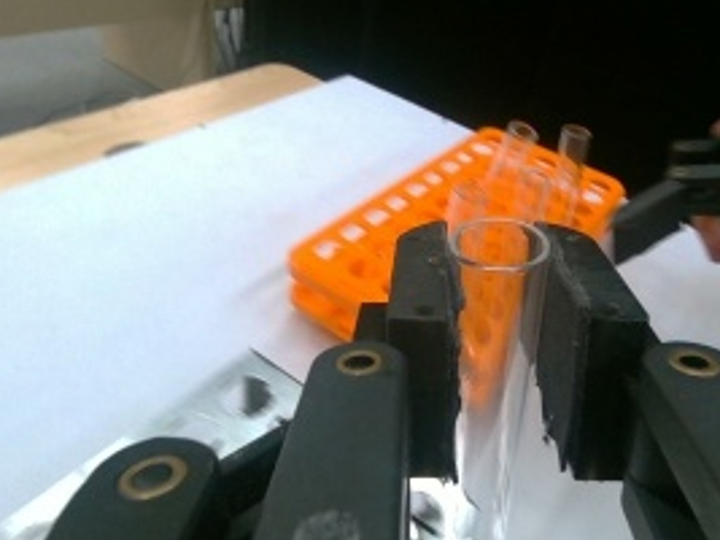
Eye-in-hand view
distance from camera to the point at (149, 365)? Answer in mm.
The camera is 307 millimetres from the point at (149, 365).

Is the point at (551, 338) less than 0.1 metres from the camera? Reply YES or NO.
YES

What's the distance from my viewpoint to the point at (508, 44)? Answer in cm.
Estimated at 113.3 centimetres.

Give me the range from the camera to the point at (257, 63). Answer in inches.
It's about 57.4 inches away.

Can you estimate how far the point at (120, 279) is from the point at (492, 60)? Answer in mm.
Roughly 1011 millimetres in a straight line.

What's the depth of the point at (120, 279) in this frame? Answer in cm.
35.2 centimetres, roughly.

